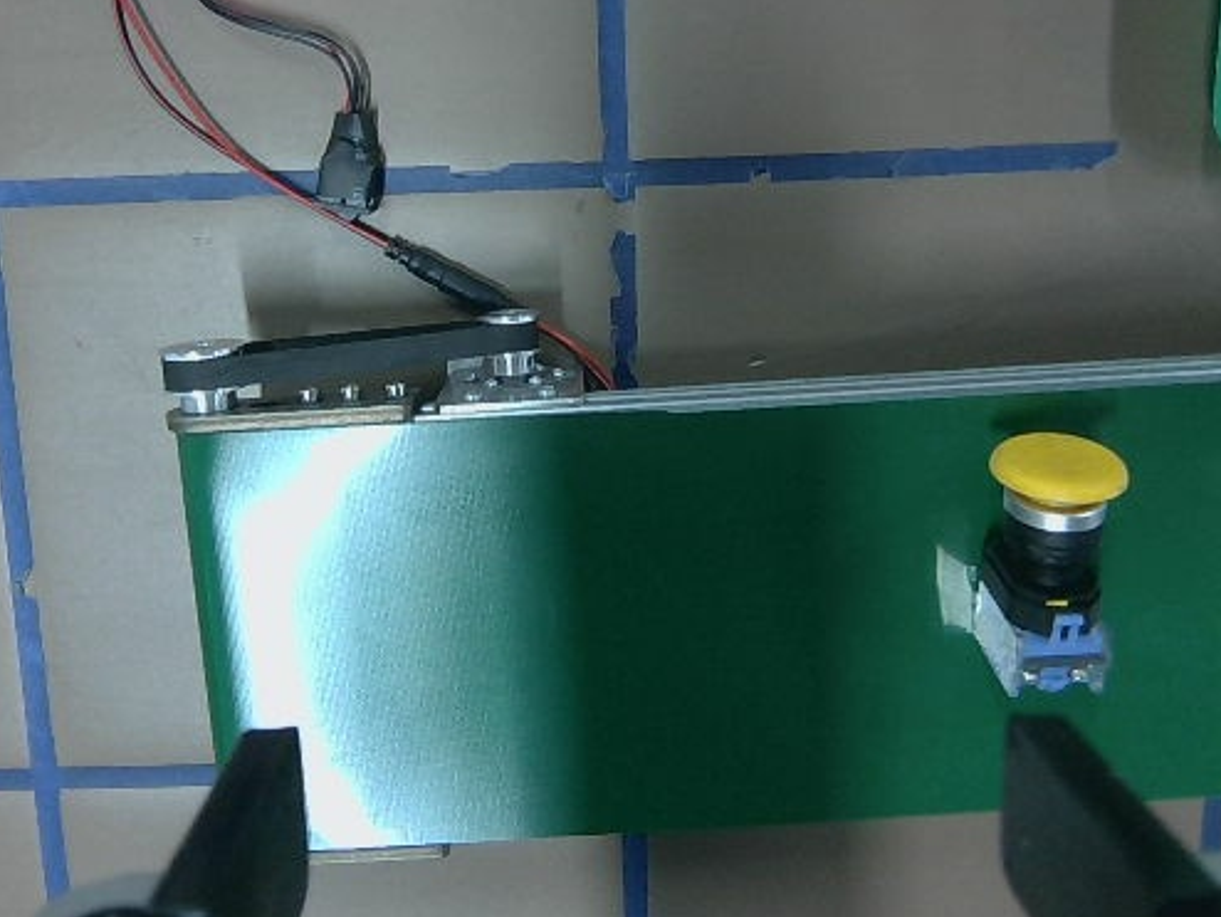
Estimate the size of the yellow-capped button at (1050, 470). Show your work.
True span ≈ 3.9 cm
Endpoints: (992, 470), (1125, 470)
Apparent span = 1125 - 992 = 133 px
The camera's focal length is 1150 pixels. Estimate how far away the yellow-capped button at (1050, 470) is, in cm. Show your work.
Depth = focal length × true span / apparent span = 1150 × 3.9 / 133 = 33.7 cm
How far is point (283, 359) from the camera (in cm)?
37.6
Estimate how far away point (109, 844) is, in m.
0.477
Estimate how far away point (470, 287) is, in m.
0.430
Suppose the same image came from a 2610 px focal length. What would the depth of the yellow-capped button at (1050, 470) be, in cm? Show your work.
Depth = focal length × true span / apparent span = 2610 × 3.9 / 133 = 76.5 cm
